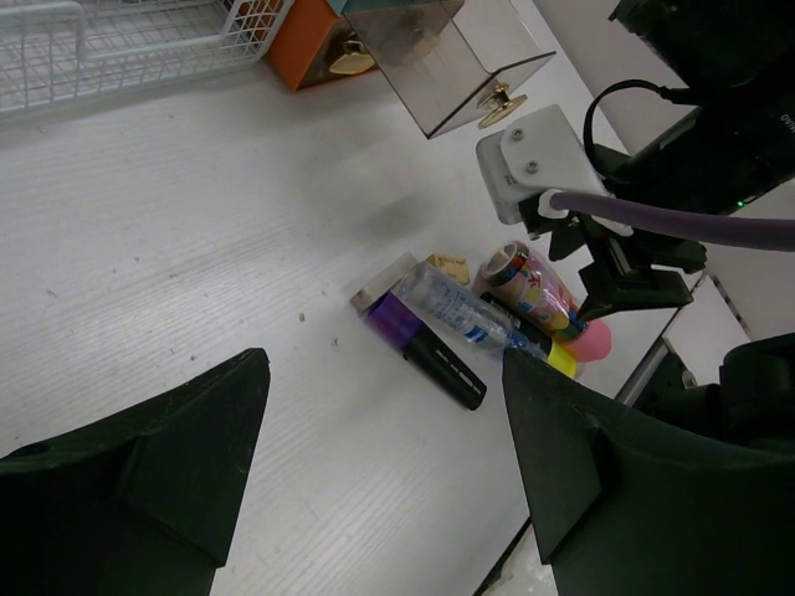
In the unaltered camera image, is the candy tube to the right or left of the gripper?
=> right
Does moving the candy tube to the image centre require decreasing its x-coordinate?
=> yes
